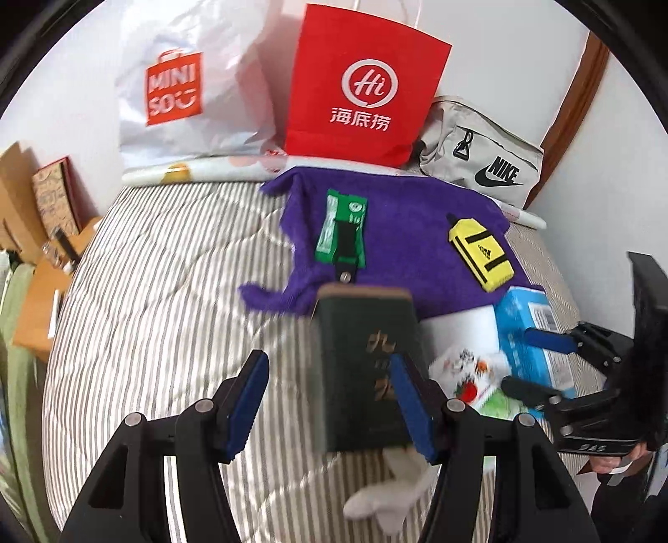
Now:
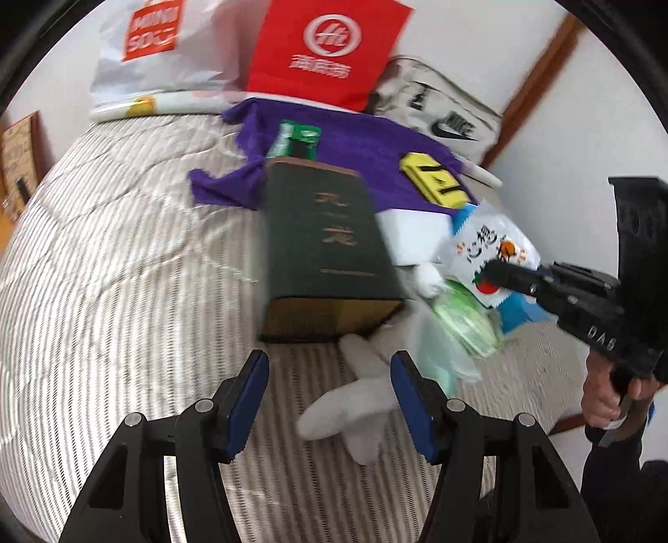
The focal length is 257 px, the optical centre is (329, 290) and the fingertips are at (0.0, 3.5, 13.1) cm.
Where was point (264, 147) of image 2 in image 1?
[311, 237]
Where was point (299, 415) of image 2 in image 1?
[345, 502]
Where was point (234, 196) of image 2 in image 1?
[286, 310]
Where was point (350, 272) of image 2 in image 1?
[394, 425]
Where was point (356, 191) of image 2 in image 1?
[405, 320]
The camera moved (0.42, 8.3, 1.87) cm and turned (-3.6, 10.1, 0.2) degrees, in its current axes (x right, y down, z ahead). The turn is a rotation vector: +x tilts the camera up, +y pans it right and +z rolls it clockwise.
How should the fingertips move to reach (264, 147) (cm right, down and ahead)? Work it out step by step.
Same point in image 1: (311, 237)
Lens distortion: too large to triangulate
Depth ≈ 24.1 cm
Right of the camera ≈ -7.0 cm
Down from the camera ≈ -15.4 cm
From the fingertips = (right, down, depth) − fingertips = (-7.0, -15.4, 24.1) − (0.0, 3.5, 13.1) = (-7.0, -18.9, 11.0) cm
Between the fingers? no
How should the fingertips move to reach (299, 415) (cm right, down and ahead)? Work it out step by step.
Same point in image 1: (345, 502)
Lens distortion: too large to triangulate
Depth ≈ 14.5 cm
Right of the camera ≈ -1.9 cm
Down from the camera ≈ 7.8 cm
From the fingertips = (right, down, depth) − fingertips = (-1.9, 7.8, 14.5) − (0.0, 3.5, 13.1) = (-1.9, 4.3, 1.4) cm
Between the fingers? no
